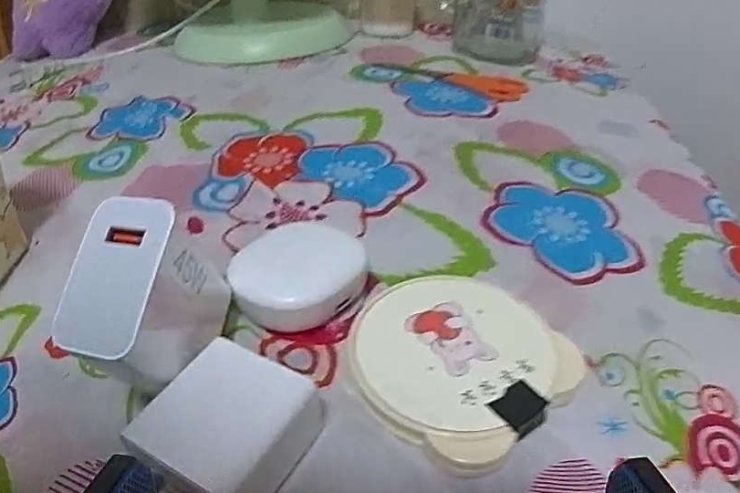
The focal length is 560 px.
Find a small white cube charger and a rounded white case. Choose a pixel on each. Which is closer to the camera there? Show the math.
Small white cube charger: at (229, 428), depth ≈ 14.4 cm
Rounded white case: at (297, 273), depth ≈ 20.3 cm
Depths: 14.4 < 20.3
Closer: small white cube charger
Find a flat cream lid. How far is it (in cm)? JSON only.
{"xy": [457, 378], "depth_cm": 18.0}
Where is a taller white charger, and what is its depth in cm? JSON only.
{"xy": [115, 287], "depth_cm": 13.7}
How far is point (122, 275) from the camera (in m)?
0.138
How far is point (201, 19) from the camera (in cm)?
49.2
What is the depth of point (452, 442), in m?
0.165
